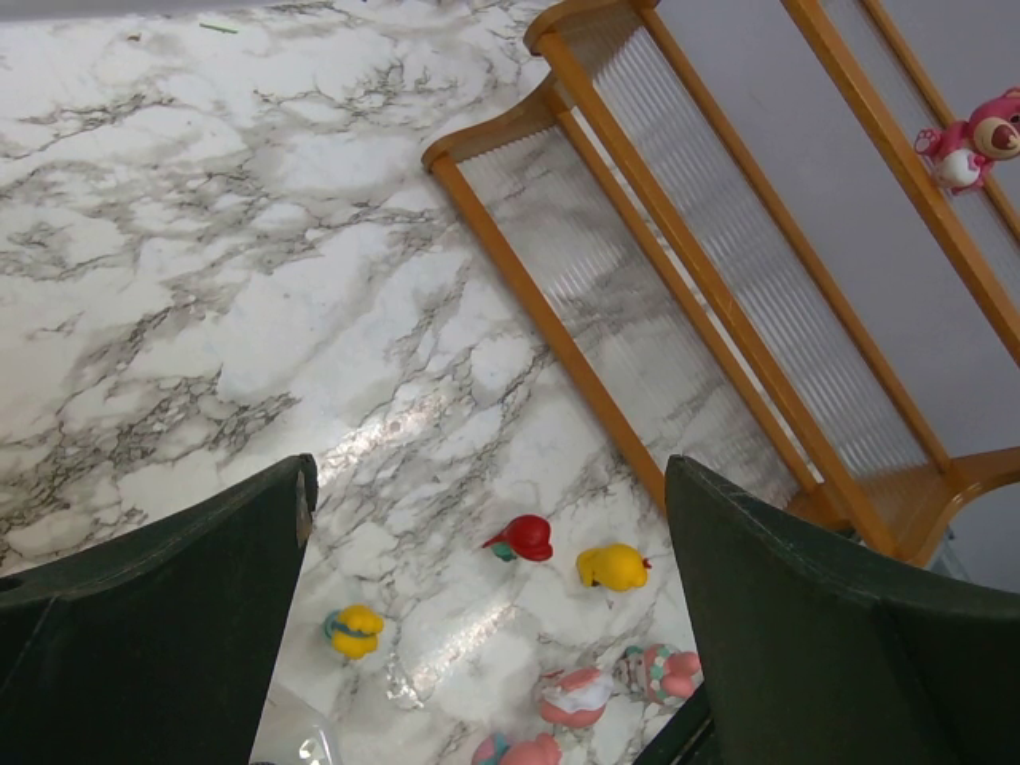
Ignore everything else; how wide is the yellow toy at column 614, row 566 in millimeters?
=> 35
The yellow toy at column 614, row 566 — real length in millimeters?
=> 61
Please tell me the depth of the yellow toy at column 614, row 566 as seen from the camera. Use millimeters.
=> 483
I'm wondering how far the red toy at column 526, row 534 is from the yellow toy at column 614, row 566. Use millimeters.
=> 79
